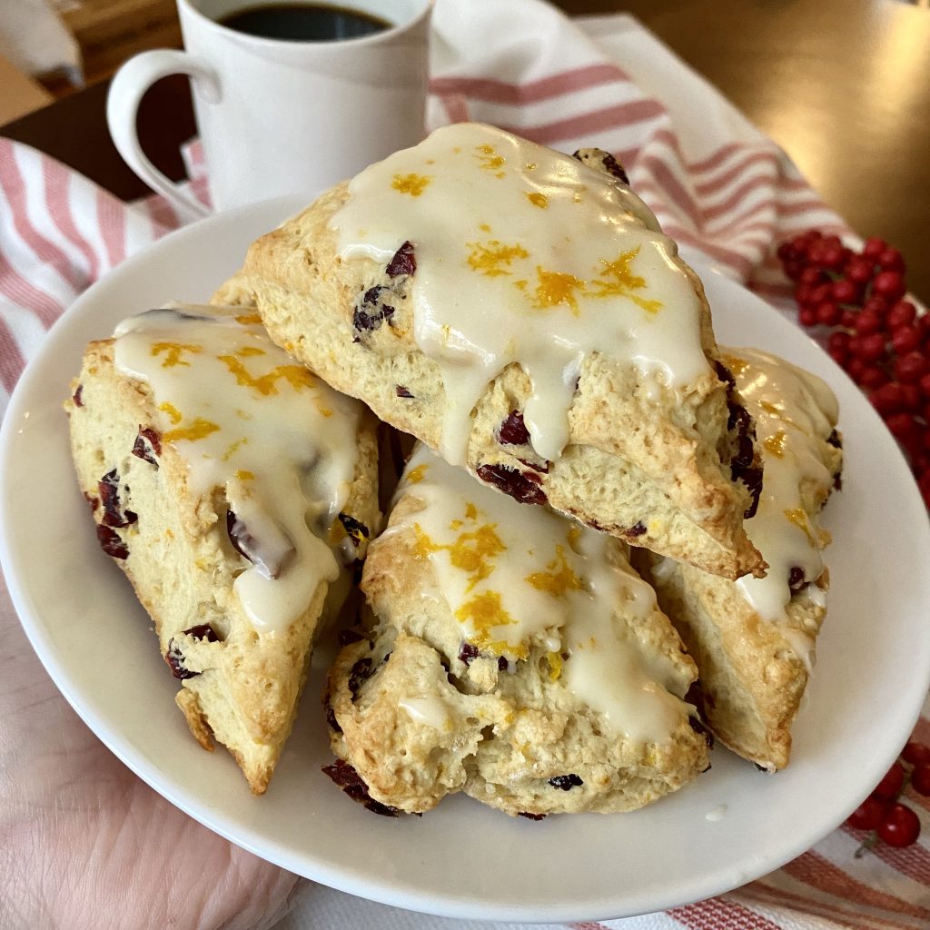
Can u tell how long the dried cranberry piece @ column 357, row 787 is
19 mm

Please check if the scone @ column 520, row 336's width goes beyond 40 mm.
yes

The dried cranberry piece @ column 357, row 787 — depth?
315 mm

